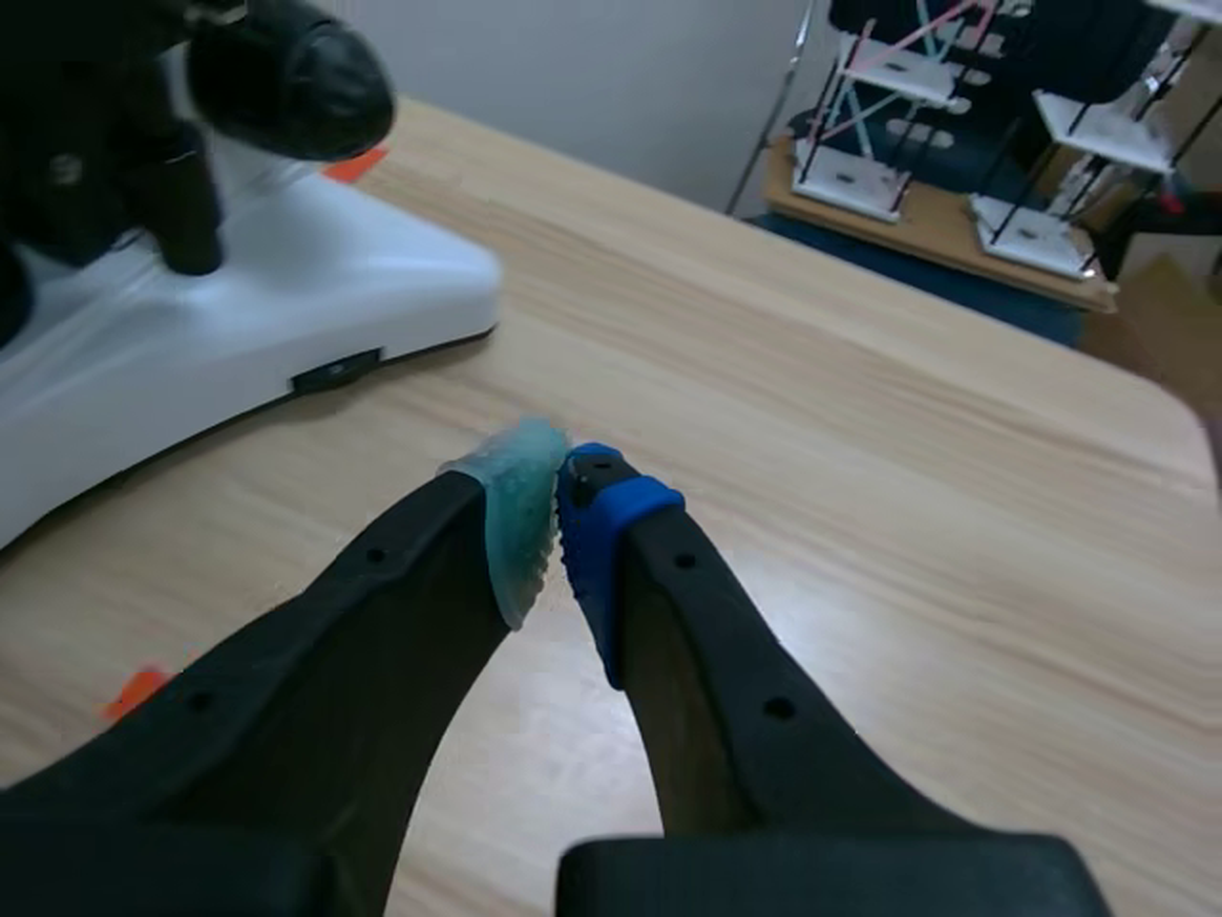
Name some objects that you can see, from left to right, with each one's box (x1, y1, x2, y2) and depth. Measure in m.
white microscope: [0, 0, 500, 546], 0.253 m
wooden board: [0, 101, 1222, 917], 0.368 m
orange plastic piece: [103, 667, 170, 722], 0.255 m
orange plastic piece: [323, 147, 388, 183], 0.451 m
wooden board: [766, 138, 1115, 313], 1.098 m

